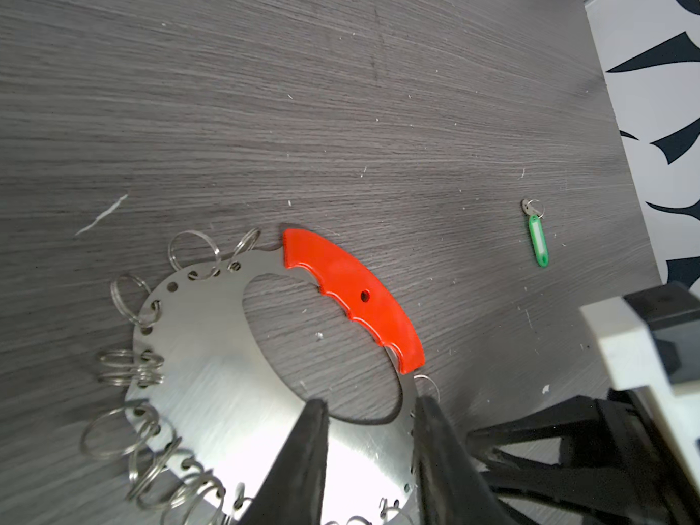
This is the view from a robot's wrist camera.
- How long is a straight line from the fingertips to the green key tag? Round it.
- 29 centimeters in a straight line.
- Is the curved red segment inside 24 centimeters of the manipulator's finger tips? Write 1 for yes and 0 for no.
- 1
